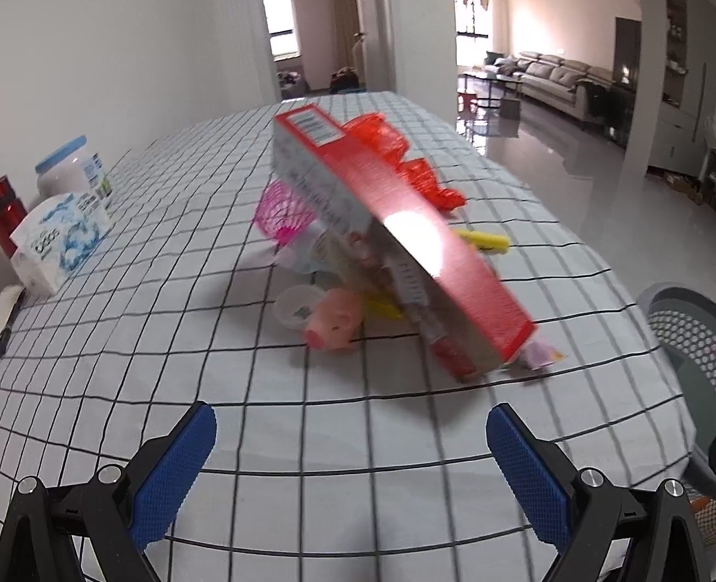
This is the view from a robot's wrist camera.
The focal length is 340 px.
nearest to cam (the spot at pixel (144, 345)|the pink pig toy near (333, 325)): The pink pig toy near (333, 325)
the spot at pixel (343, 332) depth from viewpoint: 21 centimeters
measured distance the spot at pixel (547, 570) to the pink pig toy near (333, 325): 19 centimeters
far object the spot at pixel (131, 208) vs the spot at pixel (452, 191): The spot at pixel (131, 208)
